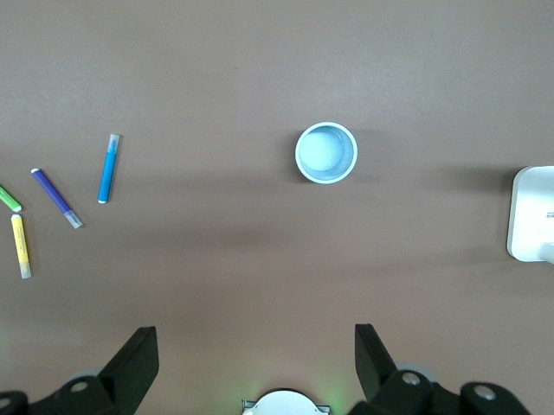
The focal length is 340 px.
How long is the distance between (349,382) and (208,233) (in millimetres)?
425

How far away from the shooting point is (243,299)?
0.66m

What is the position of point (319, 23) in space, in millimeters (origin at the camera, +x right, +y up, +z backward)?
(66, 299, -536)

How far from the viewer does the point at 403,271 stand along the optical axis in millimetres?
625

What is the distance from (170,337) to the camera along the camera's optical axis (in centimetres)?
69.3

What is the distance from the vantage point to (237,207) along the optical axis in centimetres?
61.7

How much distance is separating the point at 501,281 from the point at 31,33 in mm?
944

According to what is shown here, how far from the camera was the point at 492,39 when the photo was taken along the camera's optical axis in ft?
1.72

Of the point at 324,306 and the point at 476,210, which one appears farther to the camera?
the point at 324,306

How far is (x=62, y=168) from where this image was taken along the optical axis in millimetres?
621

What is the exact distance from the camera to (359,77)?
0.55 metres

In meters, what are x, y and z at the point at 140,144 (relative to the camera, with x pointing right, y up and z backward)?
(-0.249, 0.116, -0.601)

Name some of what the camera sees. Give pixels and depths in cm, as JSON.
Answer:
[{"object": "blue cup", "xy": [326, 154], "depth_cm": 57.6}, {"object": "blue marker", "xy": [108, 168], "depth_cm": 60.6}]

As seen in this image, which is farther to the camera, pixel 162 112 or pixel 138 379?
pixel 162 112

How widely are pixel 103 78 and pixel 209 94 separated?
0.19 metres

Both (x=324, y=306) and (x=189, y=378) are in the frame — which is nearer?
(x=324, y=306)

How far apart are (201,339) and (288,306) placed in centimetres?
19.8

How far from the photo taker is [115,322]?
693 millimetres
